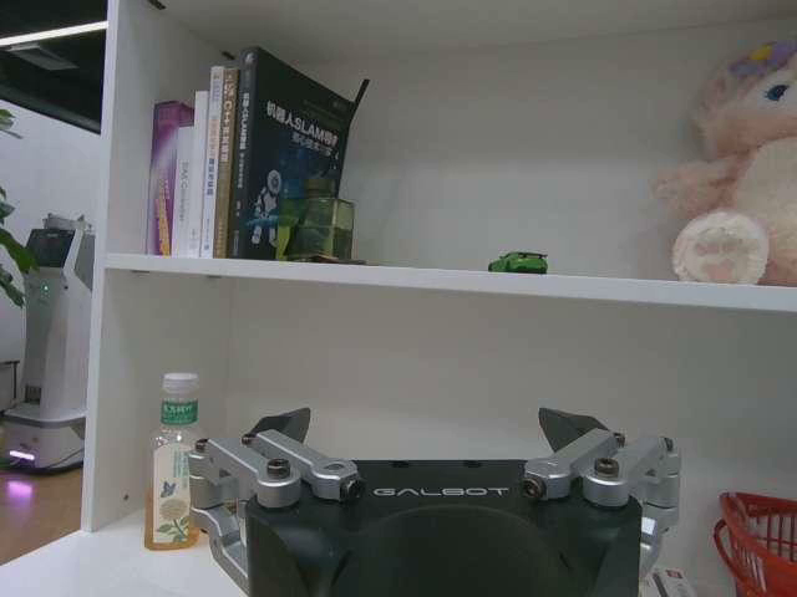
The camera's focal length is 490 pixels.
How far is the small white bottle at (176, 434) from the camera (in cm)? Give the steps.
True span: about 20.4 cm
Edges: (169, 549), (180, 373)
Apparent span = sqrt((180 - 169)^2 + (549 - 373)^2) = 176 px
Depth = focal length * true span / apparent span = 490 * 20.4 / 176 = 56.8 cm
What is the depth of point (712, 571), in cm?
57.8
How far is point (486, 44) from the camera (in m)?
0.660
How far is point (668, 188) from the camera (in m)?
0.510
